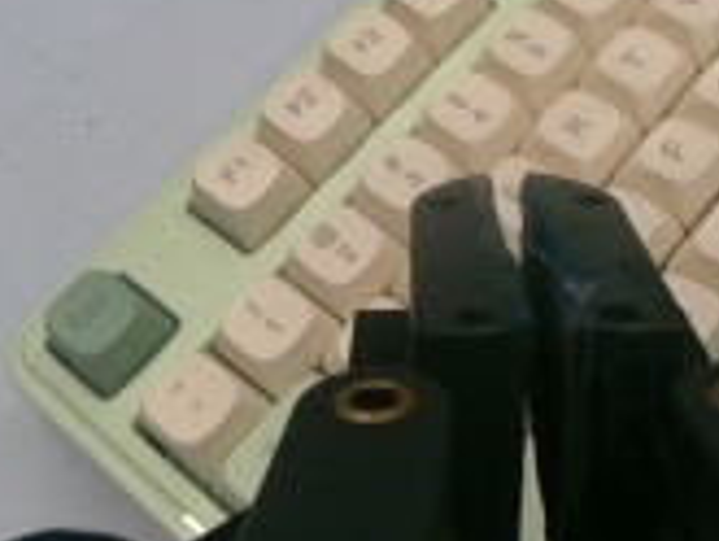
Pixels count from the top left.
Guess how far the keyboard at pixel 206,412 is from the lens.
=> 16.3 cm.
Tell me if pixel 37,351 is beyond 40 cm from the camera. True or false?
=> False.
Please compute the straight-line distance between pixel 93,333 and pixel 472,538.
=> 10.6 cm.
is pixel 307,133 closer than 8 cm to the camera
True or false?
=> False.
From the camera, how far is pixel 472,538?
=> 8.6 cm.
